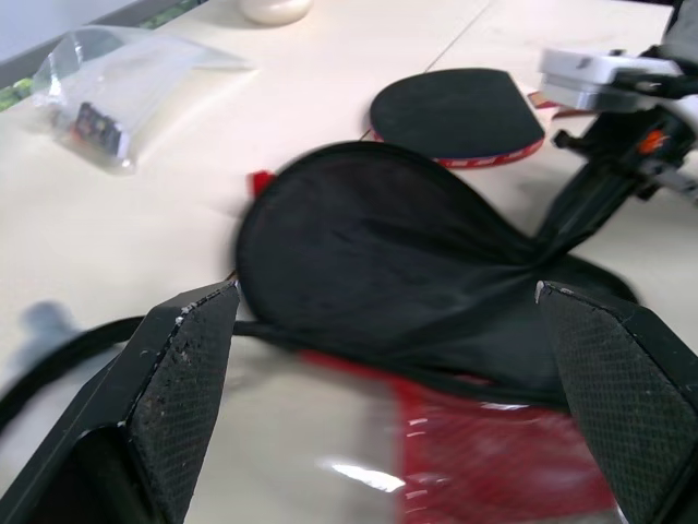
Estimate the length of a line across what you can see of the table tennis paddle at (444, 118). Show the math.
Physical span ≈ 16.1 cm
Opposite edges: (370, 118), (544, 118)
Apparent span = 544 - 370 = 174 px
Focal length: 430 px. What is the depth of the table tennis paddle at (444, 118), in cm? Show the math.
Depth = focal length × physical span / apparent span = 430 × 16.1 / 174 = 39.8 cm
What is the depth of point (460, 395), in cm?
22.0
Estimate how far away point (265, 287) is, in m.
0.274
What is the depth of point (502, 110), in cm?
39.3
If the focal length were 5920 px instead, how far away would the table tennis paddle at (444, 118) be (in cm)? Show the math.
Depth = focal length × physical span / apparent span = 5920 × 16.1 / 174 = 547.8 cm
